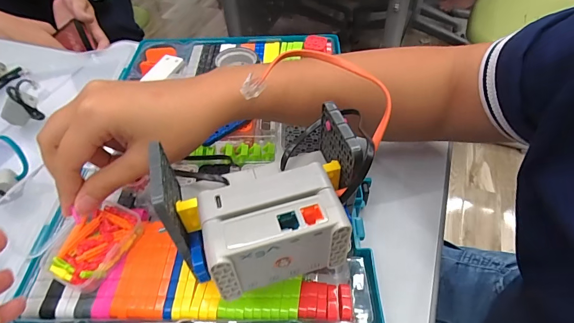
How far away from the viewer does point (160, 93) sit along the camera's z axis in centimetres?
23.2

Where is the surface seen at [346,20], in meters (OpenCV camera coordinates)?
(0.271, -0.638, 1.586)

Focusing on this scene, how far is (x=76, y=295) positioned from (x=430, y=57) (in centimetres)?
32.9

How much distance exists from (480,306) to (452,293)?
31 millimetres

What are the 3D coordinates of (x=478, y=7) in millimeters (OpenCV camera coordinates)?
(562, -452, 1028)

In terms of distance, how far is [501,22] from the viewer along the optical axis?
106.6 cm

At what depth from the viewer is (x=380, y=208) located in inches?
13.25

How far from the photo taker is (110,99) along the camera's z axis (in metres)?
0.22

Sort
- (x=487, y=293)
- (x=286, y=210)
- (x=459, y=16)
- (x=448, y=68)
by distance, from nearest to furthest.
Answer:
(x=286, y=210) < (x=448, y=68) < (x=487, y=293) < (x=459, y=16)

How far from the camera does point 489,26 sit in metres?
1.07

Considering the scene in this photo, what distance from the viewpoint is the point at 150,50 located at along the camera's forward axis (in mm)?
442

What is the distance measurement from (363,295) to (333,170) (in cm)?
9.6

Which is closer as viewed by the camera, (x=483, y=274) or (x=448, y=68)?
(x=448, y=68)

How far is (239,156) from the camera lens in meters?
0.34

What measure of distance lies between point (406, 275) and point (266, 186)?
166 millimetres

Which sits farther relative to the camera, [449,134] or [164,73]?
[164,73]

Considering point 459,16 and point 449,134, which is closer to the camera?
point 449,134

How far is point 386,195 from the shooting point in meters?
0.34

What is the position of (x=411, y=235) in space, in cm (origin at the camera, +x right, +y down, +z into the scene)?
(11.3, 6.7, 31.7)

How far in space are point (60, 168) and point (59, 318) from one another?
0.10 m

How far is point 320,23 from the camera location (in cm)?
158.5

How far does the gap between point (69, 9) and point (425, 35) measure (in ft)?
4.21

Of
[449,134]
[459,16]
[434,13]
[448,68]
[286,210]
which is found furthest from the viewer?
[459,16]
